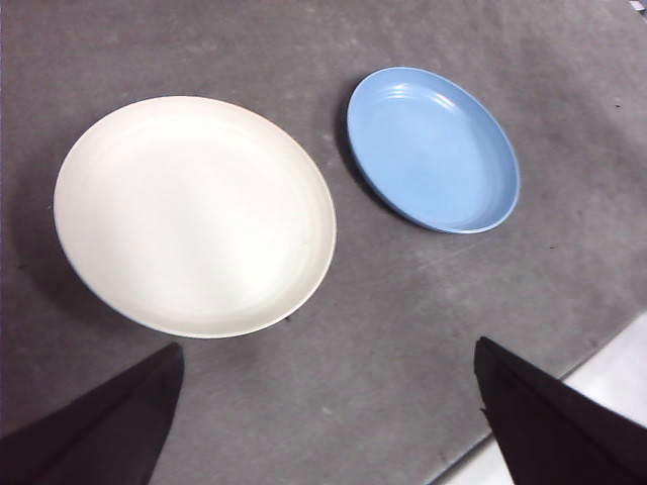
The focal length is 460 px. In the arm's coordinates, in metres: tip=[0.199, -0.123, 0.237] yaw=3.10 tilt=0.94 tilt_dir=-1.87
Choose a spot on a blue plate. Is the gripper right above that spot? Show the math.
Blue plate: pixel (432, 151)
Where the gripper would land: (224, 451)
Error right in the image ≈ 0.182 m
Error up in the image ≈ 0.298 m
Image right, in the arm's axes = (cos(yaw), sin(yaw)) = (cos(3.10), sin(3.10)) = (-0.999, 0.042)
Image up, in the arm's axes = (-sin(yaw), cos(yaw)) = (-0.042, -0.999)
Move = error right × image right + error up × image up = 0.182 × (-0.999, 0.042) + 0.298 × (-0.042, -0.999) = (-0.194, -0.290) m
Goal = tip + move = (0.199, -0.123) + (-0.194, -0.290) = (0.005, -0.413) m
Distance to move = √((-0.194)² + (-0.290)²) = 0.349 m
Lined up (within 0.02 m)? 0.349 ≥ 0.02, so no
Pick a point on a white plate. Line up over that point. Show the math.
White plate: pixel (194, 212)
Where the gripper would land: (224, 451)
Error right in the image ≈ -0.045 m
Error up in the image ≈ 0.168 m
Image right, in the arm's axes = (cos(yaw), sin(yaw)) = (cos(3.10), sin(3.10)) = (-0.999, 0.042)
Image up, in the arm's axes = (-sin(yaw), cos(yaw)) = (-0.042, -0.999)
Move = error right × image right + error up × image up = -0.045 × (-0.999, 0.042) + 0.168 × (-0.042, -0.999) = (0.038, -0.170) m
Goal = tip + move = (0.199, -0.123) + (0.038, -0.170) = (0.237, -0.293) m
Distance to move = √(0.038² + (-0.170)²) = 0.174 m
Lined up before the move (within 0.02 m)? 0.174 ≥ 0.02, so no
